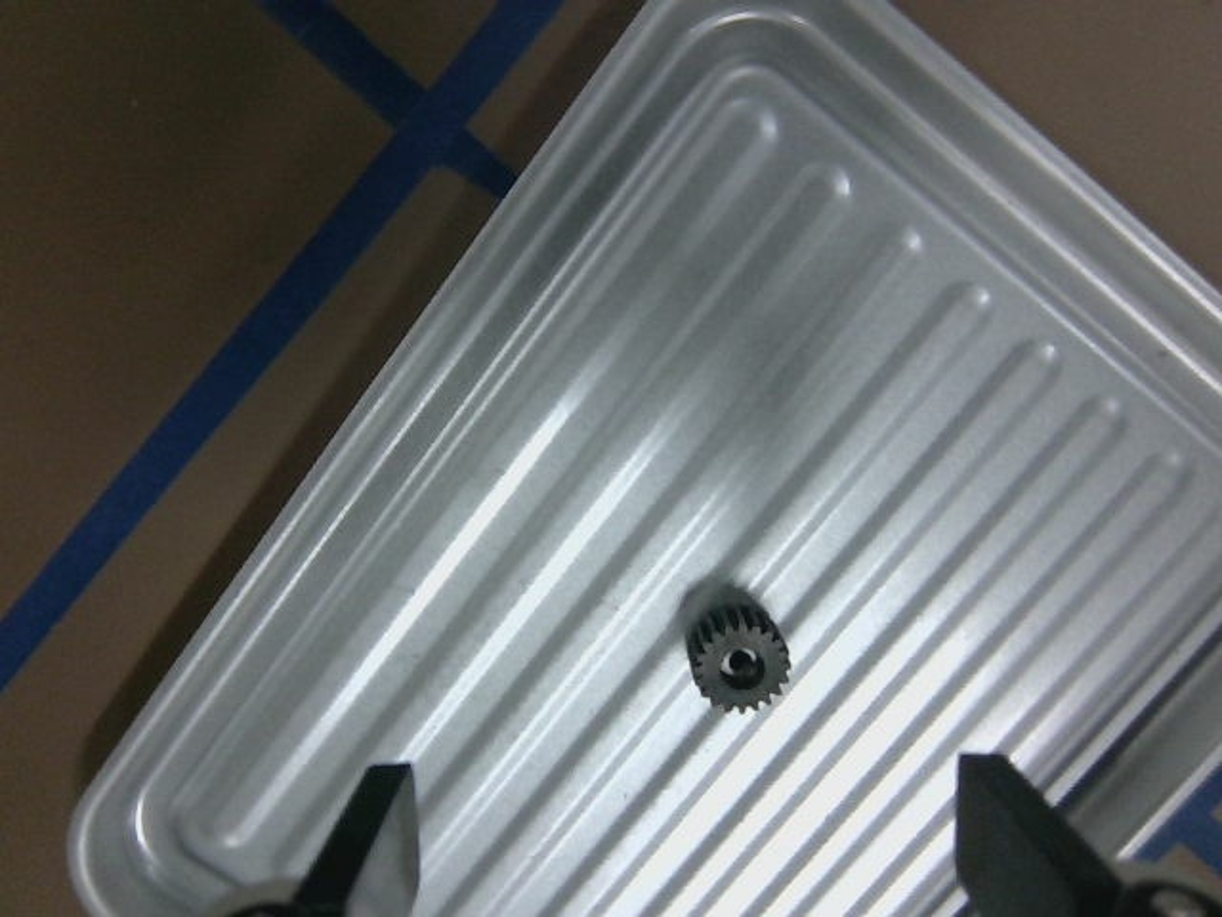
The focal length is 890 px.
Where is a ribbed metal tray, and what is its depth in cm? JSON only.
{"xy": [795, 333], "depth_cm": 19.0}
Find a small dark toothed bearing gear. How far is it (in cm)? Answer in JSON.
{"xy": [736, 644], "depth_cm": 19.0}
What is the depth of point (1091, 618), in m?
0.203
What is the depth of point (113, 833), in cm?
20.3
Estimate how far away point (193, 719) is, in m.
0.203
